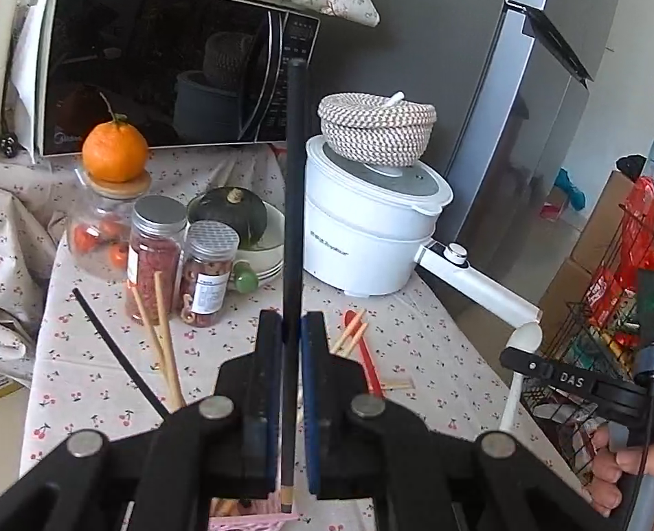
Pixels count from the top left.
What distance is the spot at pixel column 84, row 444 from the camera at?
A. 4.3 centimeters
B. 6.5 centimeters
B. 6.5 centimeters
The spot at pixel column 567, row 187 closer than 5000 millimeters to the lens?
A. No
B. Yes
B. Yes
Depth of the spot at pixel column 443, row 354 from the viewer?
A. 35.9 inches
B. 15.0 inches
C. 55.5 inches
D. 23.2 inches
D. 23.2 inches
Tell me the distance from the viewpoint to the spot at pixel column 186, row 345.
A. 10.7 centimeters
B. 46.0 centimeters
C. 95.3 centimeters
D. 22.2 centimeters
B. 46.0 centimeters
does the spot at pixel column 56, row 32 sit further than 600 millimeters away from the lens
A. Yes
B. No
B. No
